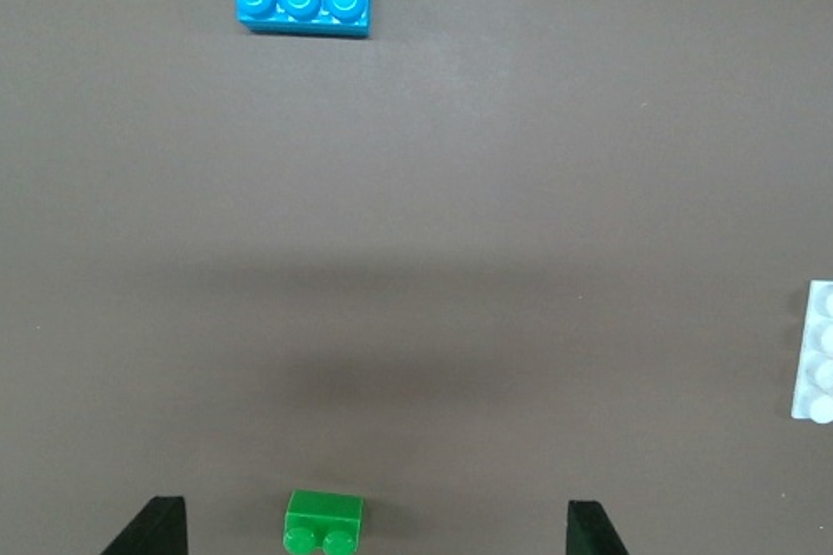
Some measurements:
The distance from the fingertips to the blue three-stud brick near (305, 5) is 391 mm.
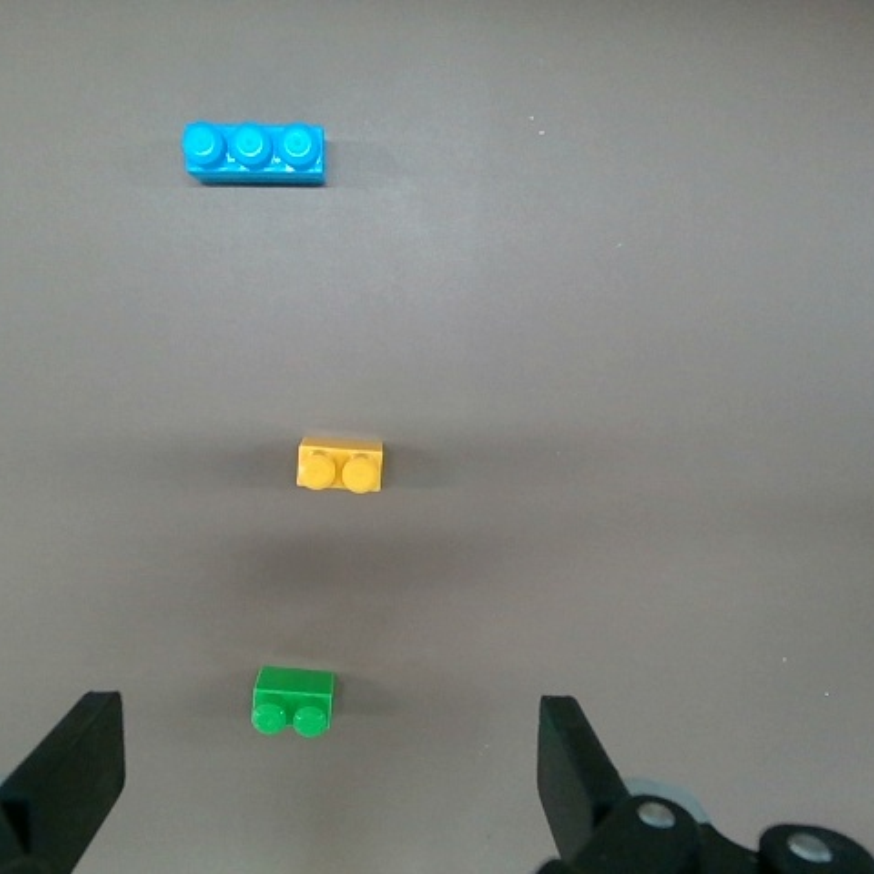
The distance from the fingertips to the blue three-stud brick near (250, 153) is 412 mm.
